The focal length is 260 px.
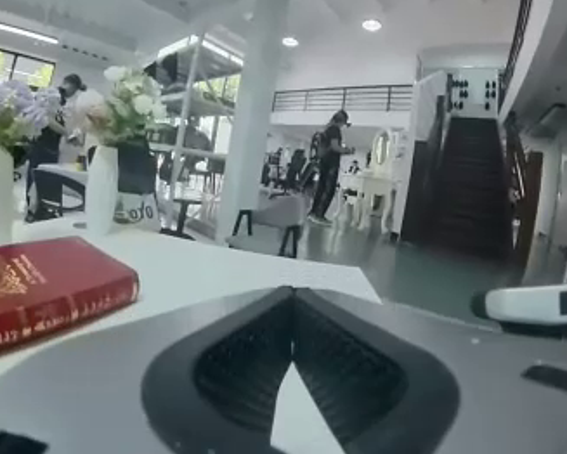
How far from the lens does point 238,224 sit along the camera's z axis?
6.429 feet

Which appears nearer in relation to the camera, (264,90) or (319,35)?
(264,90)

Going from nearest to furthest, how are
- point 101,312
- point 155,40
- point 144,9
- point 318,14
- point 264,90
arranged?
point 101,312
point 264,90
point 144,9
point 155,40
point 318,14

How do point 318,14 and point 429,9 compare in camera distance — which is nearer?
point 429,9

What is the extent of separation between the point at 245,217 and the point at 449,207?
3550 millimetres

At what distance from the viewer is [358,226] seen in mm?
3856

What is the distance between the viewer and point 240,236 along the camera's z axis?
1.972 metres

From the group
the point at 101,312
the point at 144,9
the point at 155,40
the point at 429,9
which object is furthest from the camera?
the point at 429,9

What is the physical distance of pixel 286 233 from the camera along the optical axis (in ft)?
5.523

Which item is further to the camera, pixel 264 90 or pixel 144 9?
pixel 144 9

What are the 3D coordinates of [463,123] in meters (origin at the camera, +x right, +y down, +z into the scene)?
(4.643, -2.417, 5.498)

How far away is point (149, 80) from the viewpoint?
0.461 m

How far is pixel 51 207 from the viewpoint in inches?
70.52

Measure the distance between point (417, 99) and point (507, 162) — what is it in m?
2.245

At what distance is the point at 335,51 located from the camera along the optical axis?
22.036ft

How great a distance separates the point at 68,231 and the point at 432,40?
858.6cm

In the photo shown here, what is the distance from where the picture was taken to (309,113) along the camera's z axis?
756.0 cm

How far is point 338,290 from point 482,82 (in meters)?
9.533

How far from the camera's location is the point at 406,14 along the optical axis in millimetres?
5415

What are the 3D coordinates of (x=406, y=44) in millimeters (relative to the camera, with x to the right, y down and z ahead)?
(3634, -5109, 5872)

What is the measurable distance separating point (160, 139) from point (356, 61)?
22.182ft

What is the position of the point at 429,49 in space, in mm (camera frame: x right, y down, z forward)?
(4414, -5055, 5928)

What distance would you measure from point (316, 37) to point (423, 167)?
6512 millimetres
